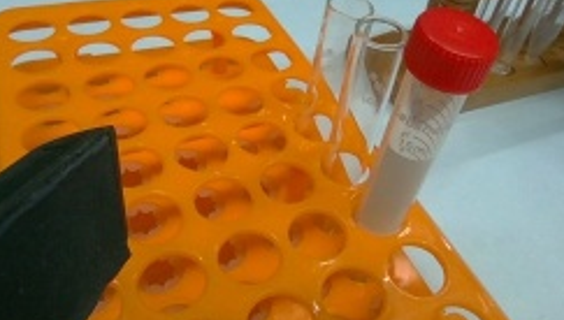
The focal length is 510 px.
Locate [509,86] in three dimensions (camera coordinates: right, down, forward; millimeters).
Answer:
(137, -44, 291)

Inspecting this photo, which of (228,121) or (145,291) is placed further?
(228,121)

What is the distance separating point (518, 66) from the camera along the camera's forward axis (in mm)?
303

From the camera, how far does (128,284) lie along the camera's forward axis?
141 mm

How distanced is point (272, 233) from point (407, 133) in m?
0.053

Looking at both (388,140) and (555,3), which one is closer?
(388,140)

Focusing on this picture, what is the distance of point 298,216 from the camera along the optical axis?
0.162 meters

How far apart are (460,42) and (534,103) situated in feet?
0.747

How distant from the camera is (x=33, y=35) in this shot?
253 millimetres

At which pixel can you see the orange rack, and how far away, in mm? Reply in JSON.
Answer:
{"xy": [182, 82], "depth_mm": 206}

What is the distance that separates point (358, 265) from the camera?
0.495 feet

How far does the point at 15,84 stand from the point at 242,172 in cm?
9.3

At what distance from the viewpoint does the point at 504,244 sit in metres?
0.224

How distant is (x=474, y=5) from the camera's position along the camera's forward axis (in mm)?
245

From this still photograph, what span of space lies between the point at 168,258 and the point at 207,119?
6.0cm

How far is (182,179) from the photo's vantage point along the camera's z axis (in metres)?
0.168

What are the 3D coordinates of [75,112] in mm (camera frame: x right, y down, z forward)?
(-73, -17, 185)

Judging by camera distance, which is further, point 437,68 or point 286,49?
point 286,49
